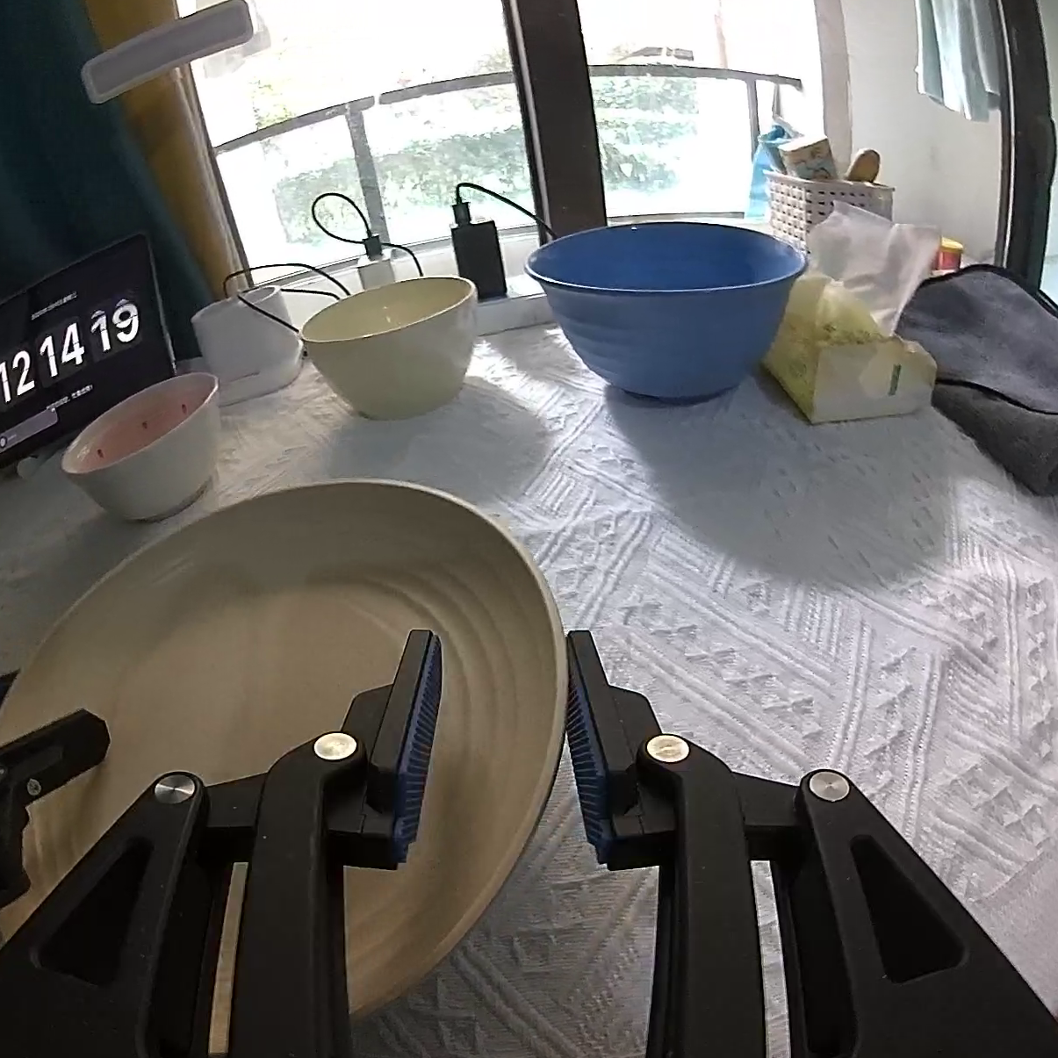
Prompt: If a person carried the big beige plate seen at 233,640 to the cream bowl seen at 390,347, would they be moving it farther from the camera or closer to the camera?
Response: farther

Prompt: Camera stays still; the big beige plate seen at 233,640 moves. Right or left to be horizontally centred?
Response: right

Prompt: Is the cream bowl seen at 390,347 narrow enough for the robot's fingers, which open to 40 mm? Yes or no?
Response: No.

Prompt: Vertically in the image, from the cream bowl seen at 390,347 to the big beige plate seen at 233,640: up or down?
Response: down

